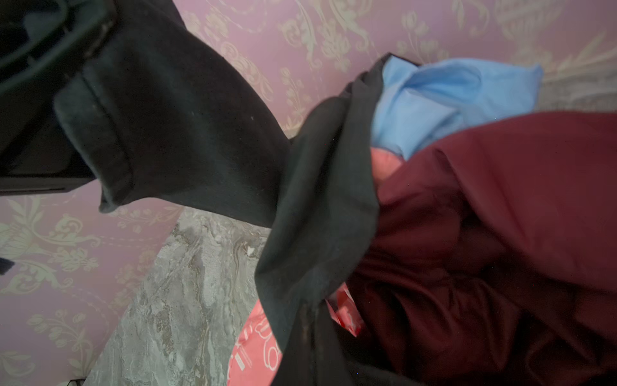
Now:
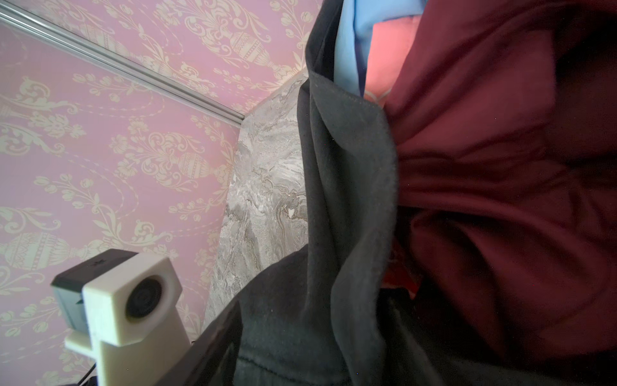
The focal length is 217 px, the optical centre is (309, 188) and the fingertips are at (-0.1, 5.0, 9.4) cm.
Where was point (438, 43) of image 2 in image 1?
[405, 185]
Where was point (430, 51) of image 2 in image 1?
[401, 187]
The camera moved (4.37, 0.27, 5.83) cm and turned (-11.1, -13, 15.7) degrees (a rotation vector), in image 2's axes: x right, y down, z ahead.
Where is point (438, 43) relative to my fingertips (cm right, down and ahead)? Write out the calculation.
Same point in image 1: (405, 185)
Lens distortion: small, but non-square pixels can throw off triangulation
Depth ≈ 10.0 cm
Right of the camera ≈ 5.9 cm
Down from the camera ≈ -6.2 cm
Offset = (right, down, depth) − fingertips = (5.9, -6.2, 10.0) − (-0.1, 5.0, 9.4) = (6.0, -11.2, 0.6) cm
Between the fingers? no
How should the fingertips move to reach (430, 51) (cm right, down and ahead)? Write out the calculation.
Same point in image 1: (401, 187)
Lens distortion: small, but non-square pixels can throw off triangulation
Depth ≈ 10.3 cm
Right of the camera ≈ 5.8 cm
Down from the camera ≈ -6.1 cm
Offset = (right, down, depth) − fingertips = (5.8, -6.1, 10.3) − (-0.1, 5.0, 9.4) = (5.9, -11.1, 0.9) cm
Between the fingers? no
